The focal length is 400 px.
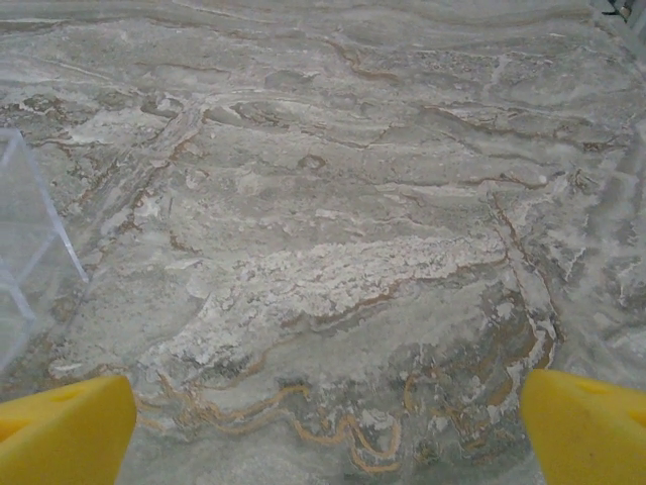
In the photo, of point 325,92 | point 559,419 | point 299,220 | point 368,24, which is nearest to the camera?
point 559,419

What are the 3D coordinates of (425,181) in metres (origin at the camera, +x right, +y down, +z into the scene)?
(0.053, -0.032, 0.207)

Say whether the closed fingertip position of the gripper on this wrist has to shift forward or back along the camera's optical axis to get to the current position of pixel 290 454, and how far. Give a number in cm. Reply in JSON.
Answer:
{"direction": "forward", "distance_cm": 4.2}

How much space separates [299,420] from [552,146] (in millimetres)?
201

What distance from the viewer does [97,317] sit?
6.41 inches

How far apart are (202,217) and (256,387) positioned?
3.43 inches

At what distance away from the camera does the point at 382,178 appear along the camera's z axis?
0.683 ft

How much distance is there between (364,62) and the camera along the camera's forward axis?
269 millimetres

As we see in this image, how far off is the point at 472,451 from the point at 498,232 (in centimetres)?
9.8

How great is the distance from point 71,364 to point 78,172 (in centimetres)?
10.8

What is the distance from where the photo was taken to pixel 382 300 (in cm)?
16.8

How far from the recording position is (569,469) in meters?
0.078

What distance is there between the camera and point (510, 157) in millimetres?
218

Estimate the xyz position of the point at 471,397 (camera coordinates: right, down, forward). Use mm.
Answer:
(55, 58, 147)

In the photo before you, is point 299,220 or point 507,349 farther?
point 299,220

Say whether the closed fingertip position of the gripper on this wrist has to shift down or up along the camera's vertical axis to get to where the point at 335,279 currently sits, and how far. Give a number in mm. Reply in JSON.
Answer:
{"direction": "up", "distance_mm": 19}

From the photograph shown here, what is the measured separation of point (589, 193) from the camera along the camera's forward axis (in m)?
0.204

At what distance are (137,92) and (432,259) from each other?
0.207 meters

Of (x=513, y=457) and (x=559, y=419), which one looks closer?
(x=559, y=419)

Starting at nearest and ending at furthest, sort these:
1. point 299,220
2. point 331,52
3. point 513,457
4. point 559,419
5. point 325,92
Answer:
point 559,419 → point 513,457 → point 299,220 → point 325,92 → point 331,52

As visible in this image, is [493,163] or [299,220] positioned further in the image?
[493,163]

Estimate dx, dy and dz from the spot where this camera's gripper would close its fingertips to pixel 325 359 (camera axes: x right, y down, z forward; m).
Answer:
(-0.001, 0.010, 0.061)

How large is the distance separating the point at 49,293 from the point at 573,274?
230 mm

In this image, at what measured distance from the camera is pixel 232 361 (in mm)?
153

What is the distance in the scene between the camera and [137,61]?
0.875ft

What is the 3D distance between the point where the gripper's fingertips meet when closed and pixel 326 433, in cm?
5.6

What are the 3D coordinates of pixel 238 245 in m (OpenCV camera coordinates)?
(-0.040, 0.001, 0.184)
